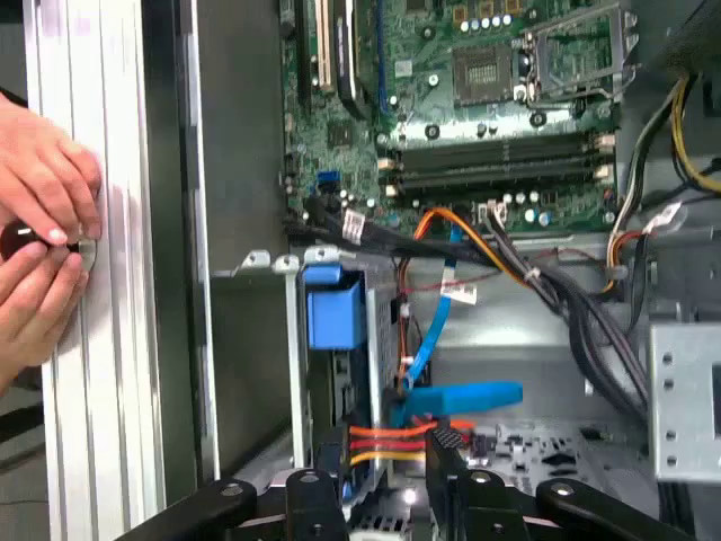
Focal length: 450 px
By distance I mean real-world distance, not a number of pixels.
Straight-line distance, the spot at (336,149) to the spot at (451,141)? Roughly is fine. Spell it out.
nine centimetres
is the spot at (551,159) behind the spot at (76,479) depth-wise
no
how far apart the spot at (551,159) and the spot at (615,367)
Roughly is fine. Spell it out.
fifteen centimetres
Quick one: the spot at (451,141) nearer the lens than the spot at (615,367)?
no
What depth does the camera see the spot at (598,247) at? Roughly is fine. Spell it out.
thirty-two centimetres
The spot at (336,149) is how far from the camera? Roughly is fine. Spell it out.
thirty-five centimetres
